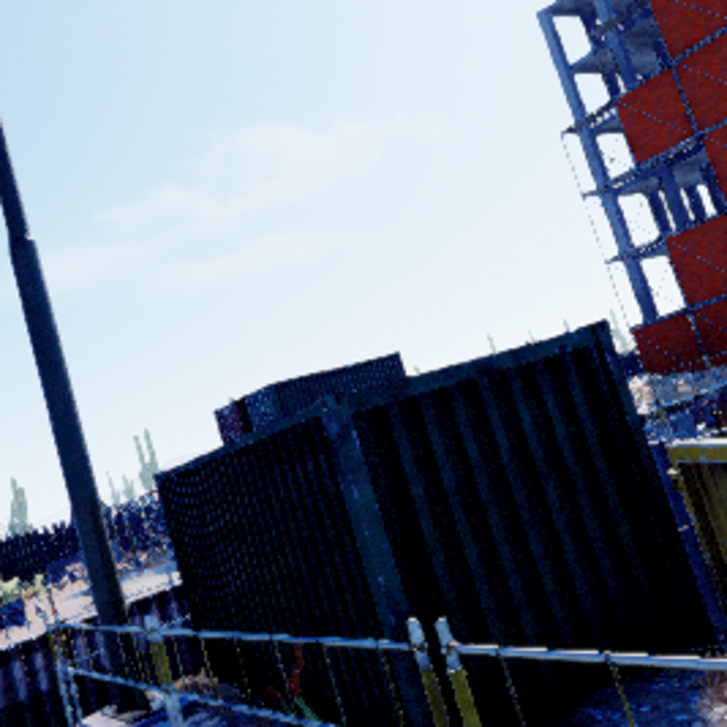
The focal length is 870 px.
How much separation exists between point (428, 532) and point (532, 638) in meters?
1.03

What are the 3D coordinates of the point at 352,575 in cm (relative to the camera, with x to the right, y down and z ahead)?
(-8, 144, 614)

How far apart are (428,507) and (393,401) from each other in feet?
2.45

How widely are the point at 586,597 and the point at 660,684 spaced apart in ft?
2.30

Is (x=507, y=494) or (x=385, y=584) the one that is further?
(x=507, y=494)

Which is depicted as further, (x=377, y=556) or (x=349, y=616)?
(x=349, y=616)

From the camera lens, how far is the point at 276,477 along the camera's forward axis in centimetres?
711

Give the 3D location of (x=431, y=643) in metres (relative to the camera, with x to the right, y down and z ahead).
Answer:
(0.44, 1.78, 5.75)

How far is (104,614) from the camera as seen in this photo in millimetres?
10095

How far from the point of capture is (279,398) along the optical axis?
32591 millimetres

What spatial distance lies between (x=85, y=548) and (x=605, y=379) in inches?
252

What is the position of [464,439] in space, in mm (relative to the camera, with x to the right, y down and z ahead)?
(702, 507, 6138)

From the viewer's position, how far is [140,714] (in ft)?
31.9

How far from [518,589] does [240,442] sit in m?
2.74

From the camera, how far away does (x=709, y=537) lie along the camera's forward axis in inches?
218

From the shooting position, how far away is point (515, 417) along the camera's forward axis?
20.9 feet

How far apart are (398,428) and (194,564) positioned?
519 centimetres

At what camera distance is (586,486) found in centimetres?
652

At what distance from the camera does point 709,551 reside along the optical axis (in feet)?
18.1

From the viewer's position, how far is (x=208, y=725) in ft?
30.2

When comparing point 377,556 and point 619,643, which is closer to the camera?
point 377,556
